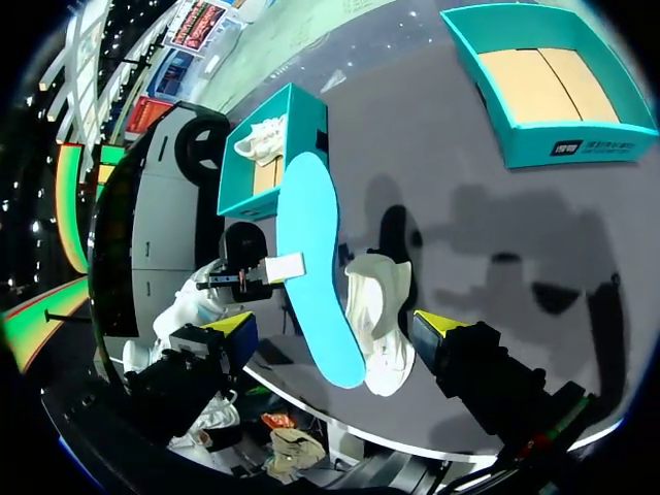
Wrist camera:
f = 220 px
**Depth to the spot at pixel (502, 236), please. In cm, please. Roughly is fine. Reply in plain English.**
Measured from the camera, the spot at pixel (502, 236) is 28 cm away.

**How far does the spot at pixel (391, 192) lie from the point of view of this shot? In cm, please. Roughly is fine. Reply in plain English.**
The depth of the spot at pixel (391, 192) is 42 cm.

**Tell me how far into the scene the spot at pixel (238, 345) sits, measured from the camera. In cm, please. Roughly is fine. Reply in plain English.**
From where the picture was taken, the spot at pixel (238, 345) is about 8 cm away.

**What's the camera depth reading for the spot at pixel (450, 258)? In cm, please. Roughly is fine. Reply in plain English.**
The spot at pixel (450, 258) has a depth from the camera of 34 cm.

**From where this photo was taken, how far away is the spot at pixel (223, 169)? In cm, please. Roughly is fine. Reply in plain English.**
The spot at pixel (223, 169) sits 67 cm from the camera.

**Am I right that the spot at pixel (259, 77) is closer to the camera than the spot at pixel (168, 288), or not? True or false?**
False.

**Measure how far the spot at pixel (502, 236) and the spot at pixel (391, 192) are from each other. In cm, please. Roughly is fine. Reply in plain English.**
The actual distance between the spot at pixel (502, 236) and the spot at pixel (391, 192) is close to 23 cm.

